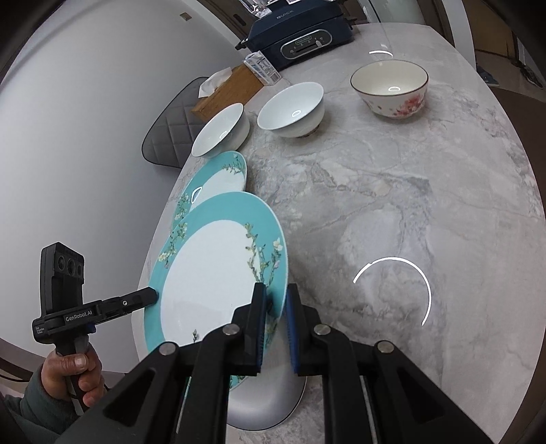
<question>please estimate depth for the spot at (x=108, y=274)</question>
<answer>0.735 m</answer>
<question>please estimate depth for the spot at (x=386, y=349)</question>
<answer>0.062 m</answer>
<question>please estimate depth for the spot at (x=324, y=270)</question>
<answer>0.222 m</answer>
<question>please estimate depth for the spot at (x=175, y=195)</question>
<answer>0.534 m</answer>
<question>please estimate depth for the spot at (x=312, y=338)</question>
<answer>0.074 m</answer>
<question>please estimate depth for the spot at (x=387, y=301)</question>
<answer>0.171 m</answer>
